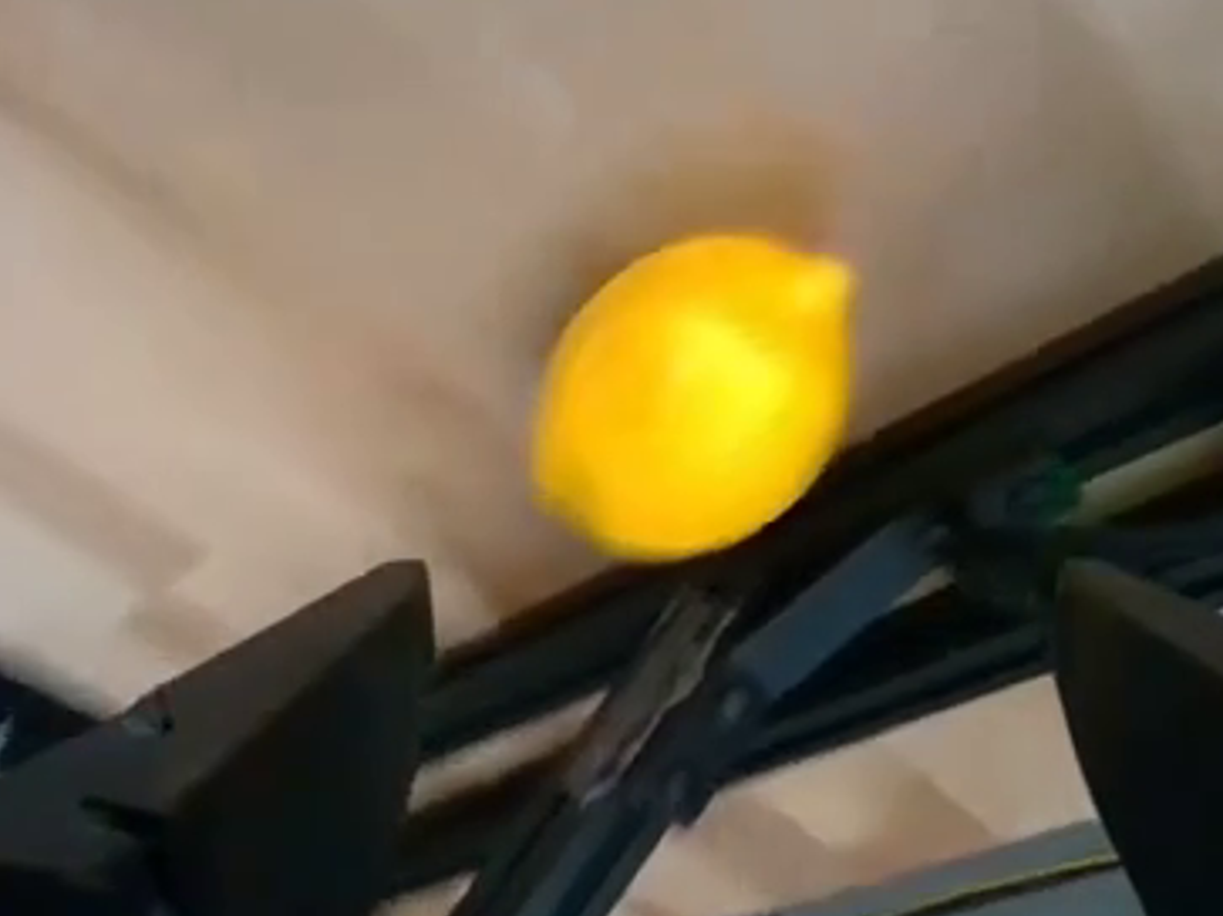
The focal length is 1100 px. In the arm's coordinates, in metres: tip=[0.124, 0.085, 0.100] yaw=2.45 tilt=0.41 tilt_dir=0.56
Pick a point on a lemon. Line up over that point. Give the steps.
Lemon: at (695, 395)
Where the gripper would land: (801, 136)
Offset right in the image ≈ -0.012 m
Offset up in the image ≈ -0.023 m
Image right, in the arm's axes = (cos(yaw), sin(yaw)) = (cos(2.45), sin(2.45)) = (-0.770, 0.638)
Image up, in the arm's axes = (-sin(yaw), cos(yaw)) = (-0.638, -0.770)
Move = offset right × image right + offset up × image up = -0.012 × (-0.770, 0.638) + (-0.023) × (-0.638, -0.770) = (0.024, 0.010) m
New position = tip + move = (0.124, 0.085) + (0.024, 0.010) = (0.148, 0.095) m
Distance to move = √(0.024² + 0.010²) = 0.026 m
Lined up already (within 0.02 m)? 0.026 ≥ 0.02, so no
